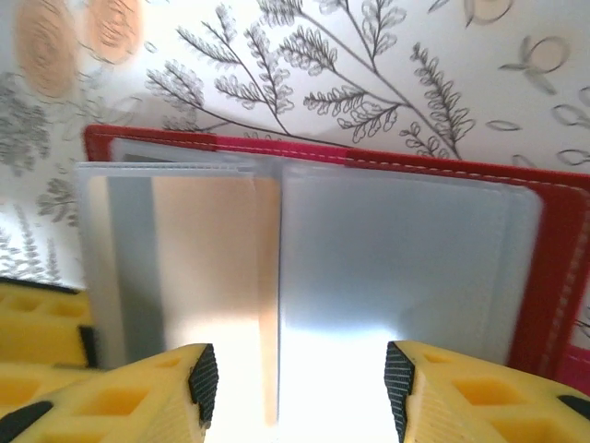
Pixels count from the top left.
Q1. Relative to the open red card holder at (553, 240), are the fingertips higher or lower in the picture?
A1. lower

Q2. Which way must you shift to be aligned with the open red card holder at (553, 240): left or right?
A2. right

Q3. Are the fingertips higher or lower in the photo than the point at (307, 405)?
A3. higher

